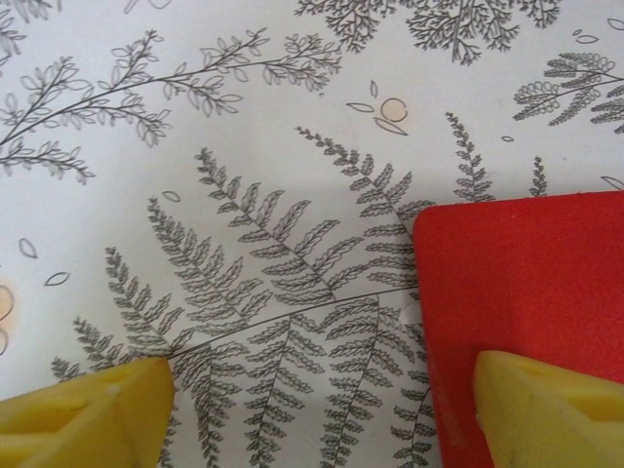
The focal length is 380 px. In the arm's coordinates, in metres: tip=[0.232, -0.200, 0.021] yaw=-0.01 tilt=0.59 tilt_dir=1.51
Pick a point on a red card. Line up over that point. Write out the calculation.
Red card: pixel (521, 277)
Spot straight below the gripper: (321, 366)
Gap right in the image ~ 0.054 m
Gap up in the image ~ 0.024 m
Image right, in the arm's axes = (cos(yaw), sin(yaw)) = (cos(-0.01), sin(-0.01)) = (1.000, -0.010)
Image up, in the arm's axes = (-sin(yaw), cos(yaw)) = (0.010, 1.000)
Move = gap right * image right + gap up * image up = 0.054 * (1.000, -0.010) + 0.024 * (0.010, 1.000) = (0.054, 0.023) m
New position = tip + move = (0.232, -0.200) + (0.054, 0.023) = (0.286, -0.177) m
Distance to move = sqrt(0.054**2 + 0.023**2) = 0.059 m
Already lined up (within 0.02 m)? 0.059 >= 0.02, so no
